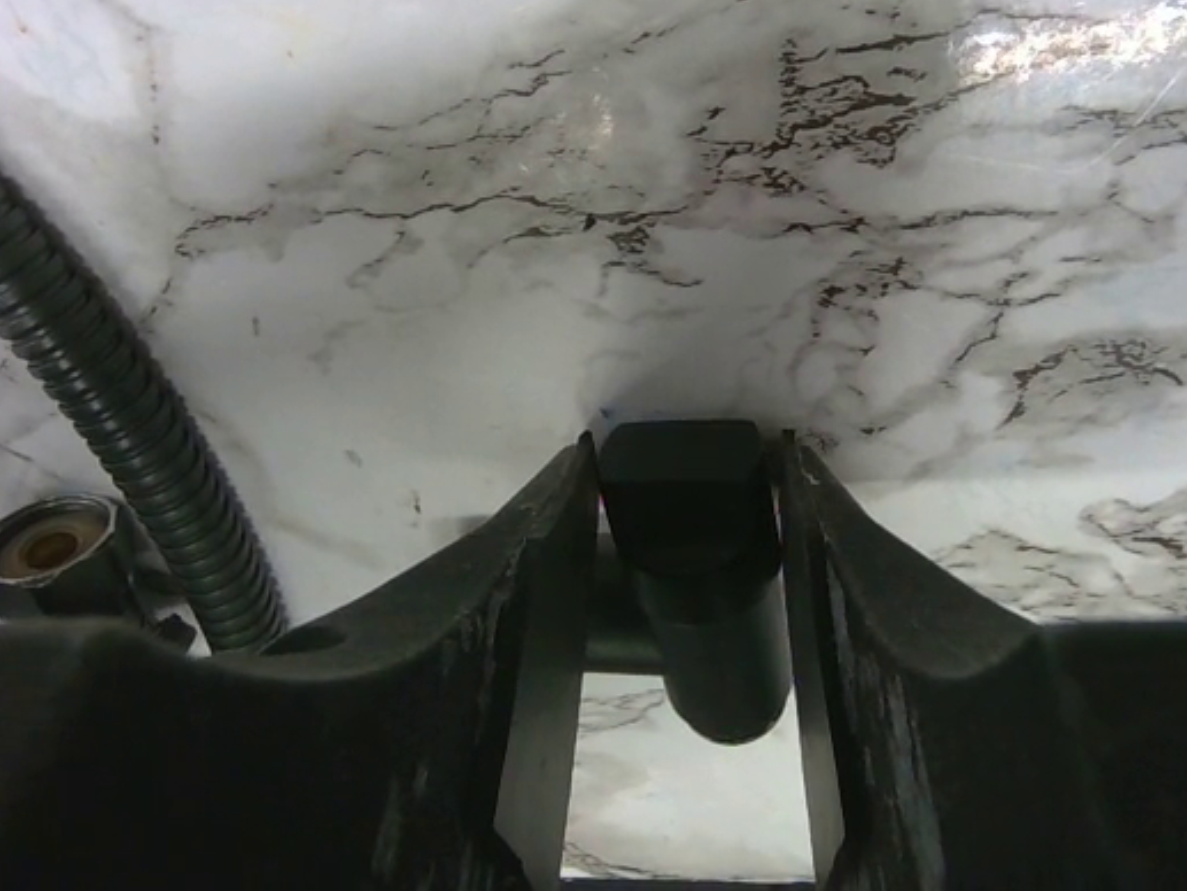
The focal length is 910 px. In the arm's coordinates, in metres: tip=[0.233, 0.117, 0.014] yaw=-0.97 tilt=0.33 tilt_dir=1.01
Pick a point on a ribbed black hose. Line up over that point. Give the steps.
Ribbed black hose: pixel (47, 306)
Where the gripper would land: (688, 464)
Gap right in the picture: about -0.099 m
Gap up in the picture: about 0.028 m
Picture right, in the arm's axes = (cos(yaw), sin(yaw)) = (cos(-0.97), sin(-0.97)) = (0.565, -0.825)
Picture up, in the arm's axes = (-sin(yaw), cos(yaw)) = (0.825, 0.565)
Move = gap right * picture right + gap up * picture up = -0.099 * (0.565, -0.825) + 0.028 * (0.825, 0.565) = (-0.033, 0.097) m
New position = tip + move = (0.233, 0.117) + (-0.033, 0.097) = (0.200, 0.214) m
Distance to move = sqrt((-0.033)^2 + 0.097^2) = 0.102 m
Lined up before the move (within 0.02 m)? 0.102 >= 0.02, so no
